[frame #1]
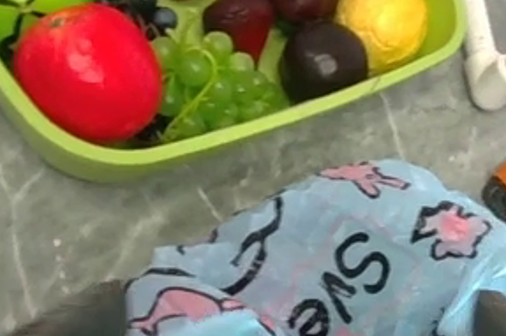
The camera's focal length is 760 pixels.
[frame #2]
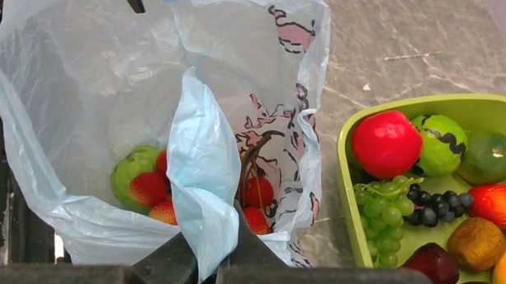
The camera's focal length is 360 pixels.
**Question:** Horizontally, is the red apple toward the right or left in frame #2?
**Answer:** Right.

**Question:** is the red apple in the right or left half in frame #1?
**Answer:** Left.

